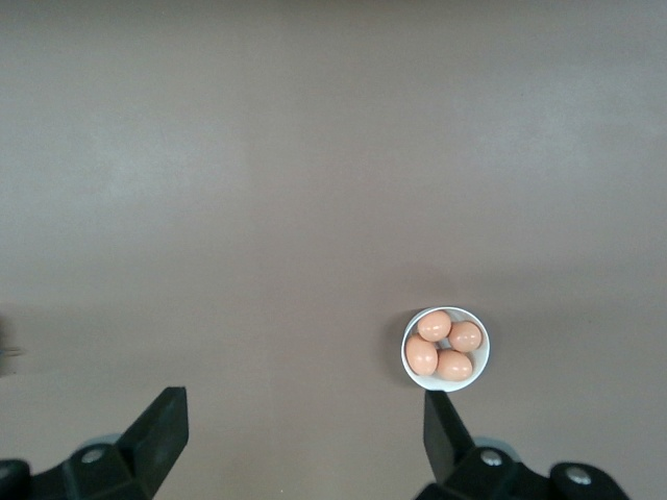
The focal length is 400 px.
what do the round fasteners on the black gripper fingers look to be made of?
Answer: metal
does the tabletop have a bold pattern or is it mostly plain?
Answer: mostly plain
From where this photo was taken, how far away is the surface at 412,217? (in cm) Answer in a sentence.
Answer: The surface at 412,217 sits 55.3cm from the camera.
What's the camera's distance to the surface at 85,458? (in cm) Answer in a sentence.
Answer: The distance from the camera to the surface at 85,458 is 10.3cm.
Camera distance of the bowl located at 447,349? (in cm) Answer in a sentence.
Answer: The z-distance from the camera to the bowl located at 447,349 is 54.3cm.
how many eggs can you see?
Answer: four
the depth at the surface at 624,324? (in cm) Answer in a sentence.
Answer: From where the picture was taken, the surface at 624,324 is about 57.6cm away.
